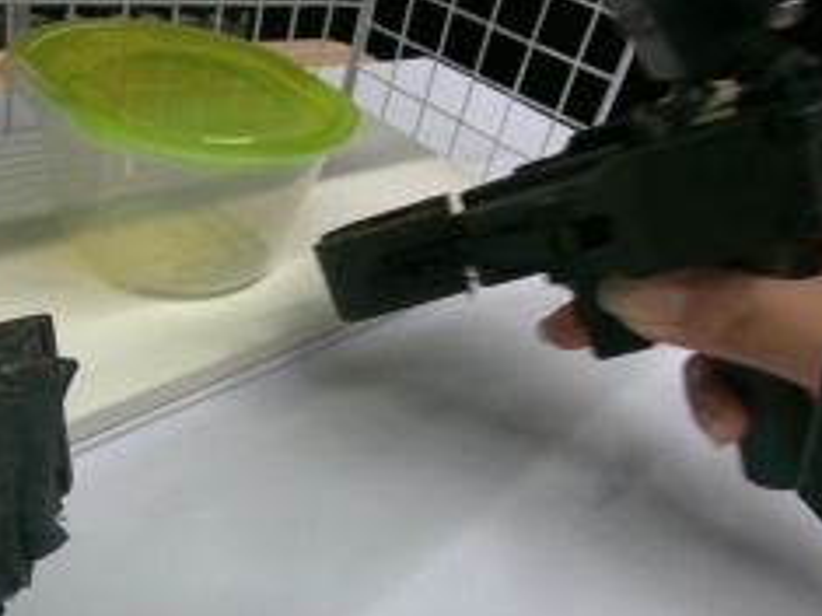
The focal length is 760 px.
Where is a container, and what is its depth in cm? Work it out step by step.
Pixel: (208, 187)
Edges: (7, 54), (292, 225)
Apparent size = √((292 − 7)² + (225 − 54)²) = 332 px
Real size ≈ 9.9 cm
Distance = focal length × real size ÷ apparent size = 760 × 9.9 ÷ 332 = 22.7 cm
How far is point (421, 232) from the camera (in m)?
0.204
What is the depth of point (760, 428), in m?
0.213
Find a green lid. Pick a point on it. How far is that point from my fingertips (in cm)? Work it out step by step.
Where the fingertips would meet: pixel (432, 366), depth ≈ 11.2 cm
Green lid: pixel (169, 89), depth ≈ 25.6 cm
Ahead = object depth − fingertip depth = 25.6 − 11.2 = 14.4 cm
Right of the fingertips ≈ -7.5 cm
Down from the fingertips ≈ -8.5 cm
Total distance = √(ahead² + right² + down²) = √(14.4² + (-7.5)² + (-8.5)²) = 18.3 cm
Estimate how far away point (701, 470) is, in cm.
27.2
